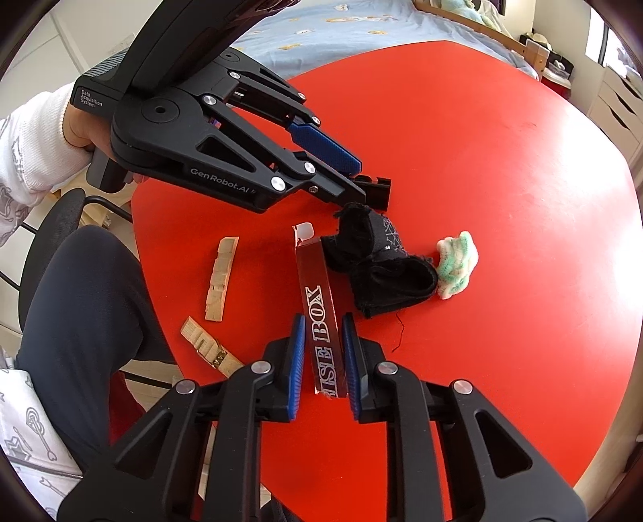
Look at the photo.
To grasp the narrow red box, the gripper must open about 14 mm.
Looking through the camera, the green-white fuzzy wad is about 117 mm away.
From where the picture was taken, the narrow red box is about 114 mm away.
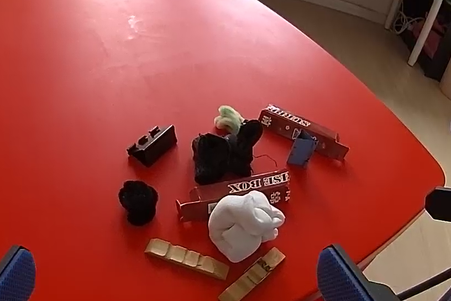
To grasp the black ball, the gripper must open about 28 mm.
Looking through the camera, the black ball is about 242 mm away.
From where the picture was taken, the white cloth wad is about 208 mm away.
